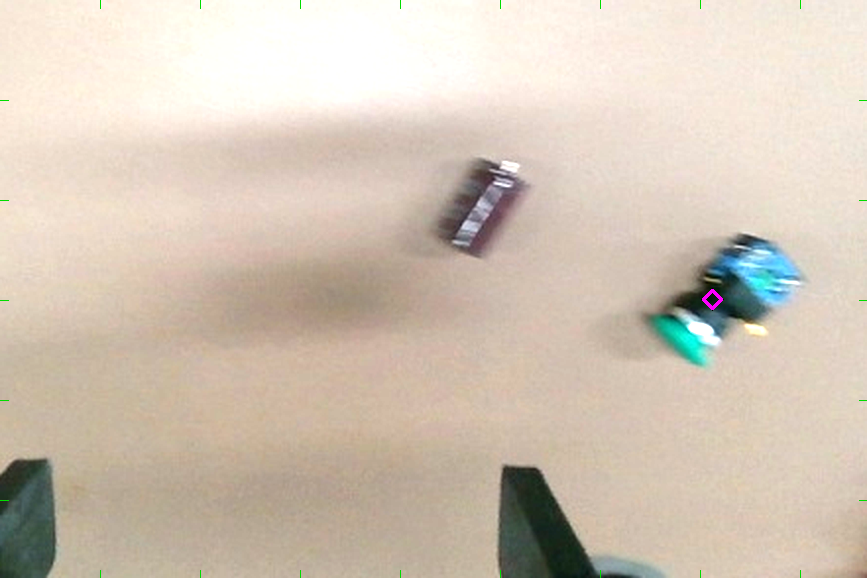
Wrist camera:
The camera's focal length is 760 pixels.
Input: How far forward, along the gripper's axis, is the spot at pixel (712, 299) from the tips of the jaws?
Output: ~27.0 cm
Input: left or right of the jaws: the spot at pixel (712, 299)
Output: right
